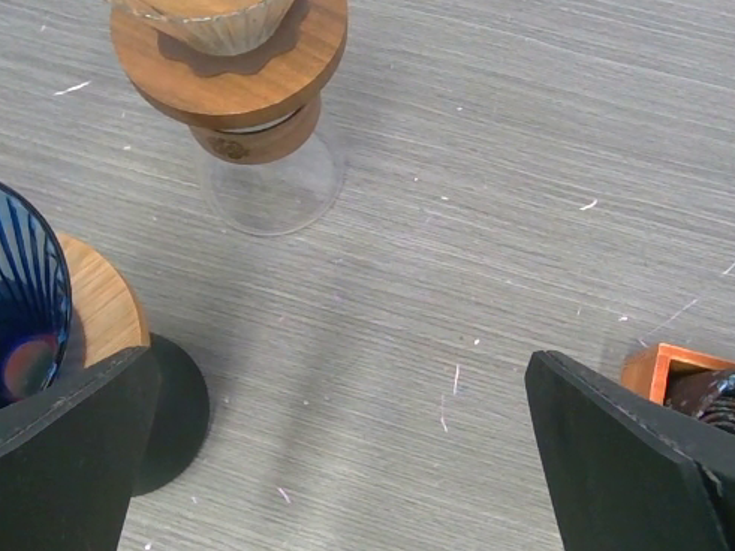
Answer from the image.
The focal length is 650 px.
| the point at (250, 355) depth | 371mm |
| the point at (595, 316) depth | 380mm |
| the point at (232, 166) camera range | 407mm |
